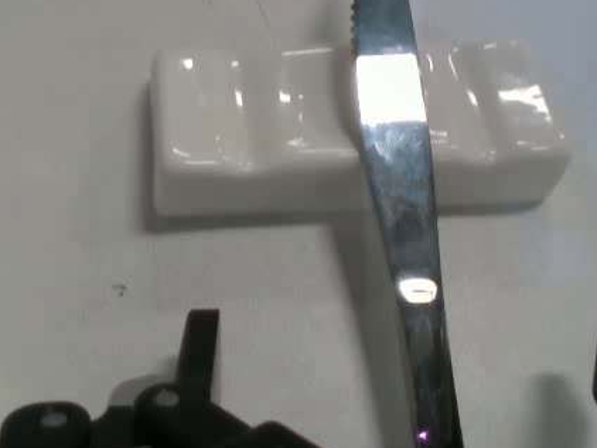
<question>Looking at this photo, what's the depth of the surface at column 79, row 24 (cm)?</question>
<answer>23.4 cm</answer>
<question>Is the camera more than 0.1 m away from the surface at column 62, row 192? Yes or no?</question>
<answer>Yes</answer>
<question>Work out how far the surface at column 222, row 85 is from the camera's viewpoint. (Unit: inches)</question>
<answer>8.3 in</answer>
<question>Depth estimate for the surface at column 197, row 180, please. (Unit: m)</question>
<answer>0.199 m</answer>
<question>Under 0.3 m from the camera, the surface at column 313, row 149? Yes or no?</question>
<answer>Yes</answer>
